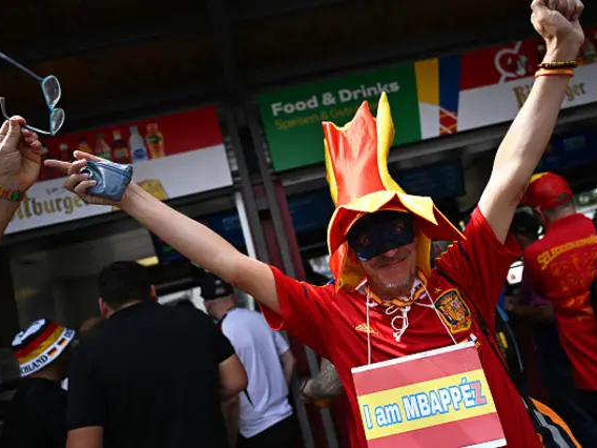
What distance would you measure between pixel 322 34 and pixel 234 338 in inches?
87.0

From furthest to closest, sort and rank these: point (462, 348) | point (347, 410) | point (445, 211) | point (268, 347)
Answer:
point (445, 211) → point (268, 347) → point (347, 410) → point (462, 348)

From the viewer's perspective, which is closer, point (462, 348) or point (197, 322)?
point (462, 348)

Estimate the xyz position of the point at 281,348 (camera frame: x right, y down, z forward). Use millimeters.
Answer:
(-123, 882, 4049)

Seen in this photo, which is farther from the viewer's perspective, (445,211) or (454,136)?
(445,211)

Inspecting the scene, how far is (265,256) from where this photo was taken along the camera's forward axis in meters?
4.08

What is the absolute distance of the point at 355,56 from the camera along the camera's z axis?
430cm

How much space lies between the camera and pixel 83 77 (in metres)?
3.96

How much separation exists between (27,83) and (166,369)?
2368 millimetres

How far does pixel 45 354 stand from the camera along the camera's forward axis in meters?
3.16

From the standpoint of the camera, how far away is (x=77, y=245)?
6.22 m

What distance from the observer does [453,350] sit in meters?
1.82

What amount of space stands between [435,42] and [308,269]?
2485 millimetres

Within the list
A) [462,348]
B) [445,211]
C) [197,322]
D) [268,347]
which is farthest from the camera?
[445,211]

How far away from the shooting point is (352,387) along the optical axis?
1945 millimetres

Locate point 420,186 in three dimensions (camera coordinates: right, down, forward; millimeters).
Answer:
(1271, -387, 5914)

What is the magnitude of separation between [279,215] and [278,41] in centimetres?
122

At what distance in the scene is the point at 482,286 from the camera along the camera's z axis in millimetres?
2074

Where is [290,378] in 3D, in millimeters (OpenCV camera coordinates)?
(-55, 1082, 4017)

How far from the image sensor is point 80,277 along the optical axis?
6768 millimetres

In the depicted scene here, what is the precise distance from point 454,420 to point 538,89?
3.72 feet

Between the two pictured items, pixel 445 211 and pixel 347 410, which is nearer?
pixel 347 410

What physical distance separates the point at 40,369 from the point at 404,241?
2.24 metres
